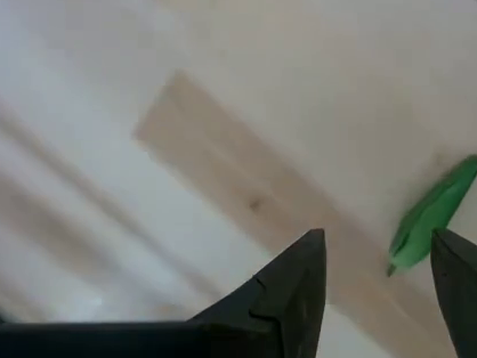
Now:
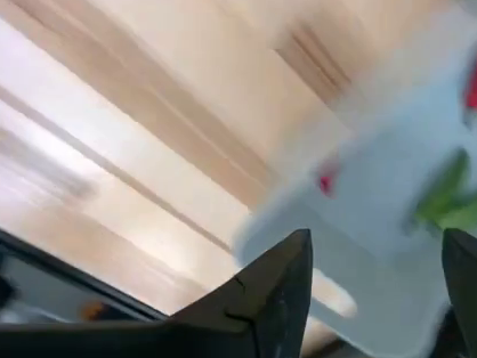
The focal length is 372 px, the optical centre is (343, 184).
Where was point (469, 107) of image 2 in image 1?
out of view
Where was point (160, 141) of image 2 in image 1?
[370, 336]
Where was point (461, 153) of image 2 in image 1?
out of view
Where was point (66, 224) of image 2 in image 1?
out of view
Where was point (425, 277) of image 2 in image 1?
out of view
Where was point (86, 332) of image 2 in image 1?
on the gripper
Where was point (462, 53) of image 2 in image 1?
out of view
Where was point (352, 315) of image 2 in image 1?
out of view
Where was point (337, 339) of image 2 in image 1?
out of view
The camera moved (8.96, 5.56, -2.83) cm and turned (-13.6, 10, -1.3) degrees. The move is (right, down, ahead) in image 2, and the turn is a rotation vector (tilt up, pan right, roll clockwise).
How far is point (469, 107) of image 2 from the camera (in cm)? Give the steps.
Same point in image 1: out of view, so can't triangulate
Depth by eye ~ 21.4 cm
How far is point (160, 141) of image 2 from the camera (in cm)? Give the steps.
Same point in image 1: (370, 336)
Lens distortion: small
With the camera's turn undone = (370, 336) rotated by (13.6, -10, 1.3) degrees = (303, 240)
Shift in x = 303 - 160 = 143 px
Pixels from centre = 303 - 343 = -40 px
Depth = (focal length * move right - pixels from centre * move ahead) / shift = (372 * 8.96 - (-40) * (-2.83)) / 143 = (3333.12 - 113.2) / 143 = 3219.92 / 143 = 22.5 cm
